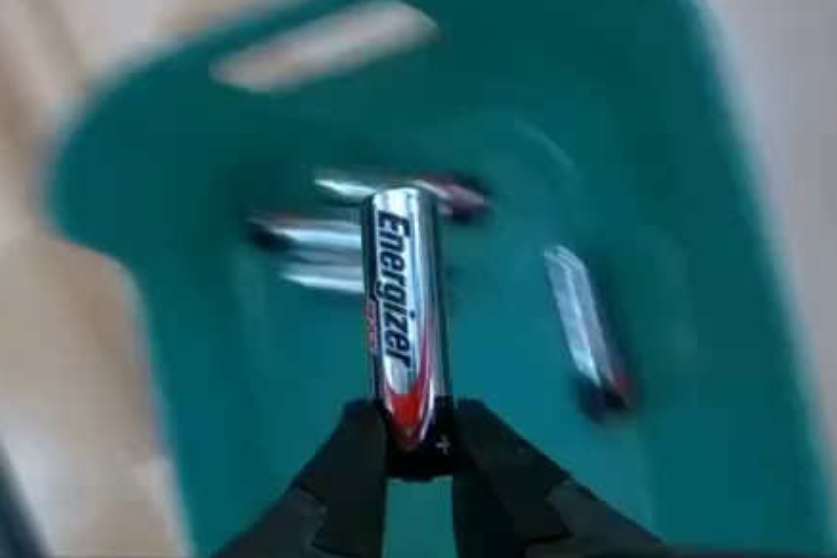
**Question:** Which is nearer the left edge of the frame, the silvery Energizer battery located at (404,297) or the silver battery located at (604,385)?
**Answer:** The silvery Energizer battery

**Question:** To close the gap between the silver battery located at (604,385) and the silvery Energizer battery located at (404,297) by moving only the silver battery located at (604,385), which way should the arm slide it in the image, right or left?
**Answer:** Left

